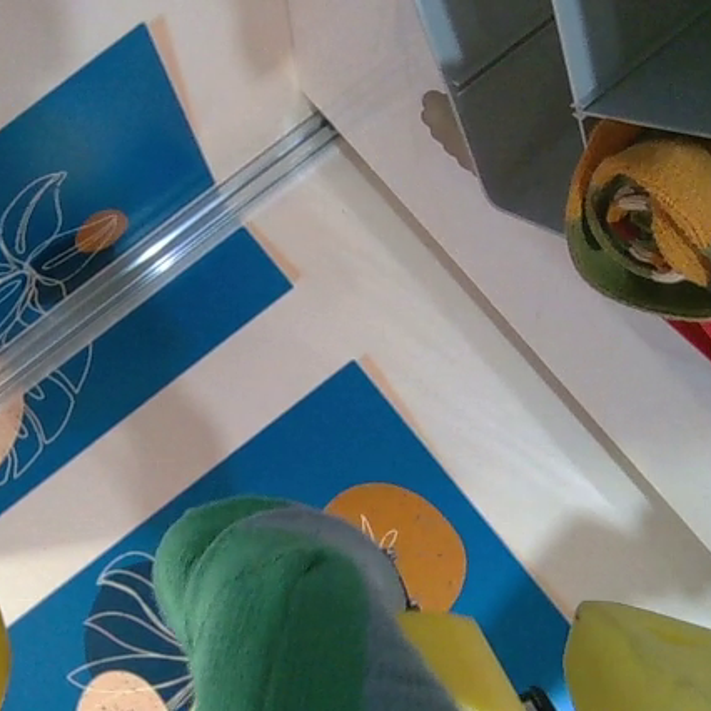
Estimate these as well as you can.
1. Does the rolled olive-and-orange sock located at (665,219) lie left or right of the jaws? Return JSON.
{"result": "right"}
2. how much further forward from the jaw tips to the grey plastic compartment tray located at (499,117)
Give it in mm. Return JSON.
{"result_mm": 256}
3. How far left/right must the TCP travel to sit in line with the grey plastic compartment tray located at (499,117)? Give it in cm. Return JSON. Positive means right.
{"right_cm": 9.7}
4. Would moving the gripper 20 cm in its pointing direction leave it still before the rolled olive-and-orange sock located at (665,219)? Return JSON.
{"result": false}
